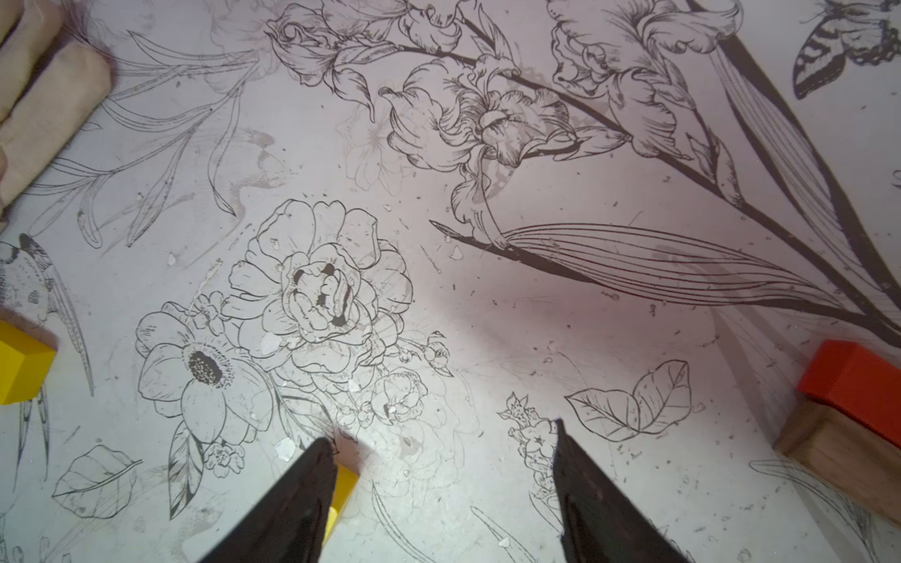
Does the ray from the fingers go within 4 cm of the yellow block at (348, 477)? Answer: no
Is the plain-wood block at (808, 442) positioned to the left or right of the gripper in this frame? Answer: right
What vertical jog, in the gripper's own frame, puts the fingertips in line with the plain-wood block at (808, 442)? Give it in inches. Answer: down 1.8 in
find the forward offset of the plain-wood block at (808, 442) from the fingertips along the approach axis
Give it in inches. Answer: 1.6 in
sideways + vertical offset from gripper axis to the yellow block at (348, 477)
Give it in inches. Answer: left 2.1 in / down 3.2 in
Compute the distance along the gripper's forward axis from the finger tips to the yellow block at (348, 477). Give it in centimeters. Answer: 4.6 cm
